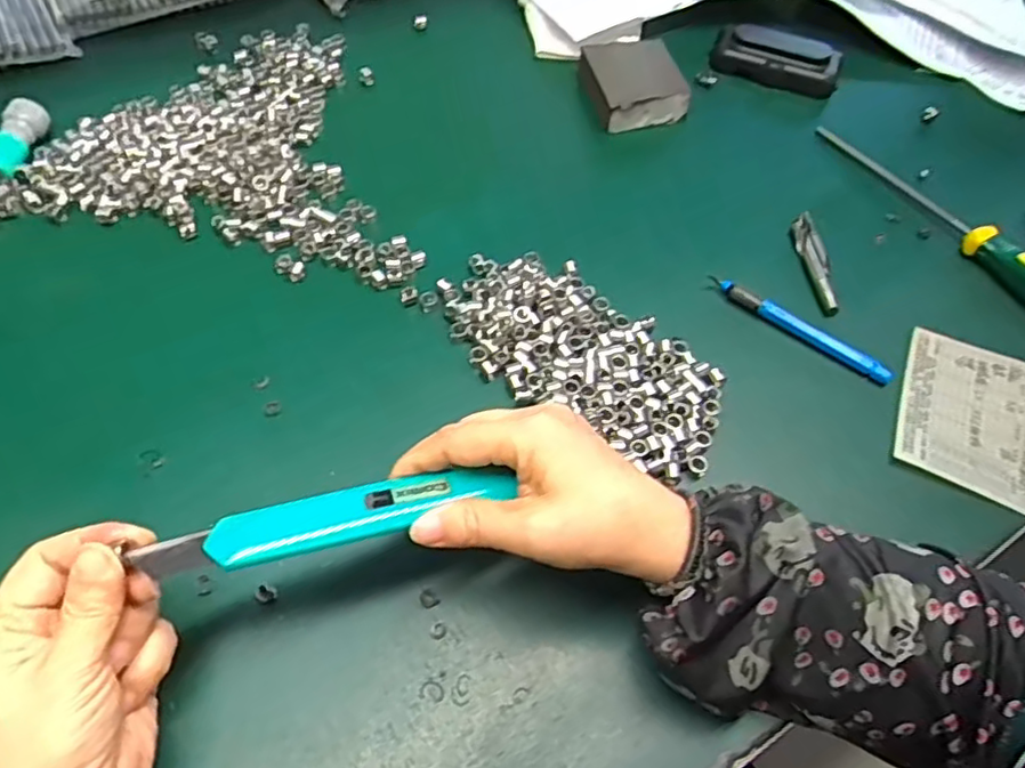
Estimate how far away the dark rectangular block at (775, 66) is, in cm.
57.5
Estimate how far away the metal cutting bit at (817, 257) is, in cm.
47.8
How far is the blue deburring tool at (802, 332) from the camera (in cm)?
44.5
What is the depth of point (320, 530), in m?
0.287
